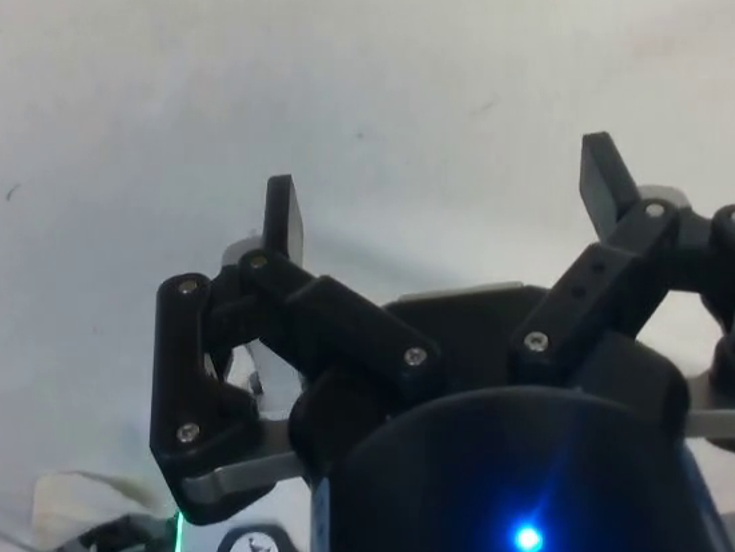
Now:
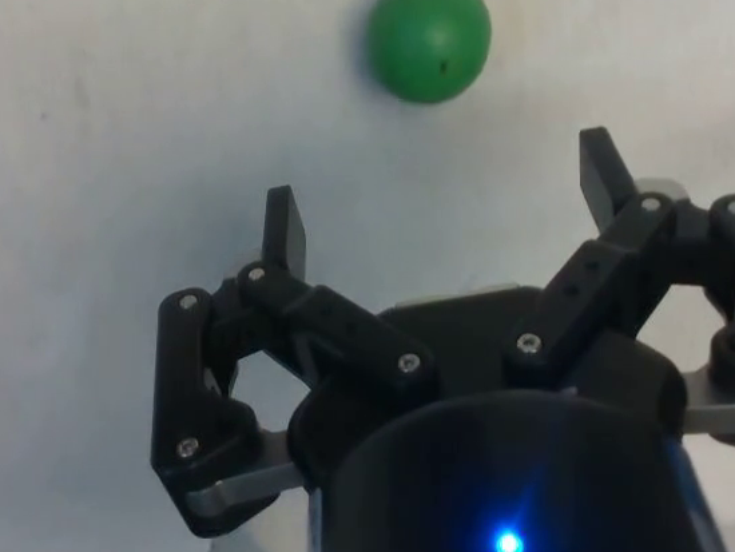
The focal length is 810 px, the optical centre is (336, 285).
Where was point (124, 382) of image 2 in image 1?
[207, 146]
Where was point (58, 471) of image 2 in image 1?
[138, 217]
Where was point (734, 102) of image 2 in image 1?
out of view
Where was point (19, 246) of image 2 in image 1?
[152, 6]
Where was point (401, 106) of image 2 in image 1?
out of view
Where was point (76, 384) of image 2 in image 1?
[170, 139]
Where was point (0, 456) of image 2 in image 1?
[97, 194]
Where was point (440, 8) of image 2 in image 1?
out of view
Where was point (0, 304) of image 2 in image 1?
[127, 55]
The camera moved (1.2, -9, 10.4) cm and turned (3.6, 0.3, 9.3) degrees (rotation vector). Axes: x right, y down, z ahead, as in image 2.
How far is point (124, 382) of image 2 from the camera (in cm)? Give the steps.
In image 1: (207, 146)
Lens distortion: small
Without the rotation = (207, 146) rotated by (-3.6, -0.3, -9.3) degrees = (187, 220)
Shift in y = 220 − 382 = -162 px
Pixels from centre = 220 − 285 = -65 px
Depth = (focal length × move down − pixels from centre × move ahead) / shift = (810 × (-9) − (-65) × 10.4) / (-162) = (-7290 − (-676)) / (-162) = -6614 / (-162) = 40.8 cm
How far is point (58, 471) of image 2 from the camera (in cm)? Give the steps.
In image 1: (138, 217)
Lens distortion: small
Without the rotation = (138, 217) rotated by (-3.6, -0.3, -9.3) degrees = (130, 301)
Shift in y = 301 − 471 = -170 px
Pixels from centre = 301 − 285 = 16 px
Depth = (focal length × move down − pixels from centre × move ahead) / shift = (810 × (-9) − 16 × 10.4) / (-170) = (-7290 − 166.4) / (-170) = -7456.4 / (-170) = 43.9 cm
